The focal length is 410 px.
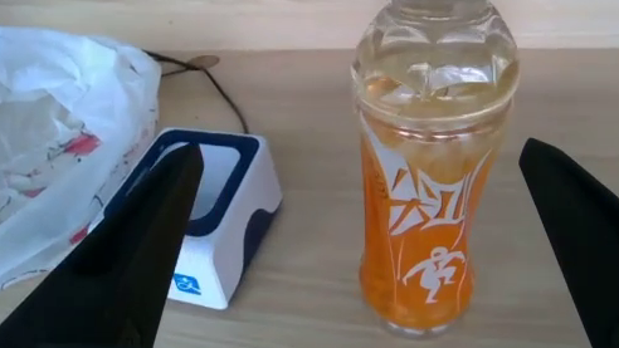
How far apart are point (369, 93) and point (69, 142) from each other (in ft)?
1.430

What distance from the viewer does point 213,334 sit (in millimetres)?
279

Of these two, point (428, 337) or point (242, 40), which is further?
point (242, 40)

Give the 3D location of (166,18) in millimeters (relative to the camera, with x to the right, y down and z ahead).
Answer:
(-206, -226, 610)

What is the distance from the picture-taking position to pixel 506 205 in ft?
1.080

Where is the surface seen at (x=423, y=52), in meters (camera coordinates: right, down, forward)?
(0.038, -0.041, 0.137)

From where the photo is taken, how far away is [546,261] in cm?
28.7

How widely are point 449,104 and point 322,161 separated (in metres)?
0.262

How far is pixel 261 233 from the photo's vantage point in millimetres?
321

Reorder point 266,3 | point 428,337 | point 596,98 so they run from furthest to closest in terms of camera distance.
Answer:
point 266,3
point 596,98
point 428,337

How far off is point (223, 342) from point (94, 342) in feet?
0.733

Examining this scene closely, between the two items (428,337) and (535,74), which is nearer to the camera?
(428,337)

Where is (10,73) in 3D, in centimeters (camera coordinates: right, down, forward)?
(-33.3, -11.3, 47.9)

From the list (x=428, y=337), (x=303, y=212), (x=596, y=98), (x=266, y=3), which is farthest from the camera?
(x=266, y=3)

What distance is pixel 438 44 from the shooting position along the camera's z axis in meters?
0.136

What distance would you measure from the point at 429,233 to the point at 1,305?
1.040 ft

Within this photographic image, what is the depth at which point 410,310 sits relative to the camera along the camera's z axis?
0.747ft

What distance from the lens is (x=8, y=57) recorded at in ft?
1.538

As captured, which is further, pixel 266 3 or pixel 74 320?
pixel 266 3

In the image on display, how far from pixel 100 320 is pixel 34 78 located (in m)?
0.519

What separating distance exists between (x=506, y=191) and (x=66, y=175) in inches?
14.50

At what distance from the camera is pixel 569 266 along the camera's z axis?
0.098 meters

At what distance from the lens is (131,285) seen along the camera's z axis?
81 millimetres
